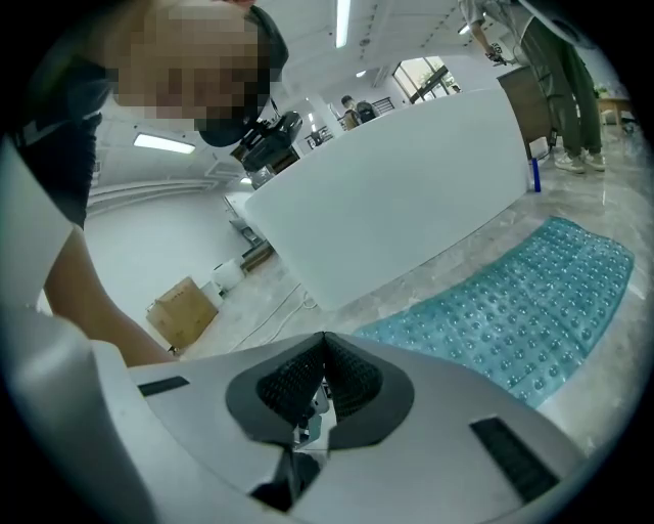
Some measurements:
depth from camera for point (348,165)
(in cm) 44.5 cm
Point (348,165) to point (195,241), how far, in cm? 382.0 cm
quick q: point (438,303) farther from cam than point (195,241)? no
Give me the depth of point (411,170). (in cm) 44.5 cm
Point (411,170) is how far from point (438,303), in cm? 44.6 cm
